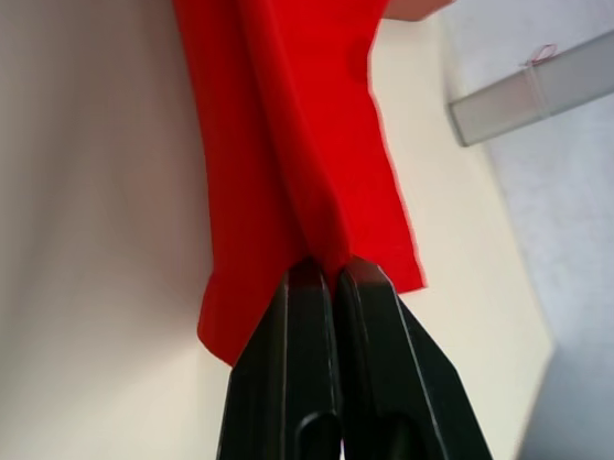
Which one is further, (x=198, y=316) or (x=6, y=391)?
(x=198, y=316)

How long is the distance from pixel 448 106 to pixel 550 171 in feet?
0.619

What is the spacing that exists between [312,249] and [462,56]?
0.615 meters

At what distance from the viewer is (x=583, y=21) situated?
1.710ft

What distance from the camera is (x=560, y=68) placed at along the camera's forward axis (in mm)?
449

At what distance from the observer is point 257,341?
0.222ft

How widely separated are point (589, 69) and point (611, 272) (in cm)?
28.7

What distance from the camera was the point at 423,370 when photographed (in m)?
0.063

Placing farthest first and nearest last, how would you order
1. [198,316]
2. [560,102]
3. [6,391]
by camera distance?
[560,102] > [198,316] > [6,391]

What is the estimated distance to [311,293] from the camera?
0.242 ft

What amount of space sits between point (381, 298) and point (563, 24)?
2.025ft

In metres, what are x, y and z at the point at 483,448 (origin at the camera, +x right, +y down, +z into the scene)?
(0.023, 0.028, 0.056)

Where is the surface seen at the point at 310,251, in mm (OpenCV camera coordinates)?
(1, 4, 90)

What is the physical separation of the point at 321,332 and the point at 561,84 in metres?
0.512

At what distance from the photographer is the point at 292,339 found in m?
0.065

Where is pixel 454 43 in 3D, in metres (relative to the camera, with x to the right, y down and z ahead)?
(0.211, -0.266, 0.608)

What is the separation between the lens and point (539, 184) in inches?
23.56

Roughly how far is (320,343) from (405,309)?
0.018 m

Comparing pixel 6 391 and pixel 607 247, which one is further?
pixel 607 247

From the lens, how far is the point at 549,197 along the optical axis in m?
0.596

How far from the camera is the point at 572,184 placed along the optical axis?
1.893 ft

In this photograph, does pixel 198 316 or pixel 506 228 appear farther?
pixel 506 228

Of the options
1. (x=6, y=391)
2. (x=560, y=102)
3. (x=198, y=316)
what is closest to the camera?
(x=6, y=391)
